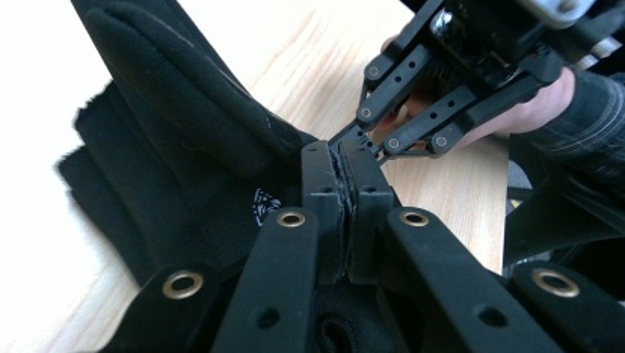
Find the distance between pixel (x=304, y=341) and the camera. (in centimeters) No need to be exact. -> 5 centimeters, roughly.
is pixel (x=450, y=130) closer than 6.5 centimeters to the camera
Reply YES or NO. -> NO
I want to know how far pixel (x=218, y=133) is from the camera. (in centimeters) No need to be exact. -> Its depth is about 12 centimeters.
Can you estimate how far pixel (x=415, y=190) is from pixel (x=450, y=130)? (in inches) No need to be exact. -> approx 3 inches
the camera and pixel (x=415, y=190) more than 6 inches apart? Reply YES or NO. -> YES
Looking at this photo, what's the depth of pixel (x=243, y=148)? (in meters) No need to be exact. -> About 0.12 meters.
